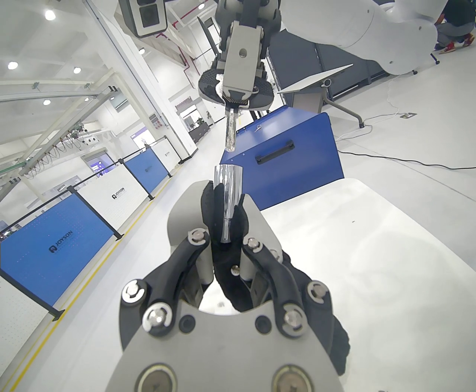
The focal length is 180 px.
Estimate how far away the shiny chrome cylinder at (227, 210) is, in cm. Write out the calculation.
Physical size ~ 5.1 cm
Endpoints: (227, 164), (227, 242)
Size in the image = 242 - 164 = 78 px
Depth = focal length * physical size / size in the image = 180 * 5.1 / 78 = 11.8 cm
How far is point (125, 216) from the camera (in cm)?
357.4
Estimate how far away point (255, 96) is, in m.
0.131
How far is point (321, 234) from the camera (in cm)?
45.3
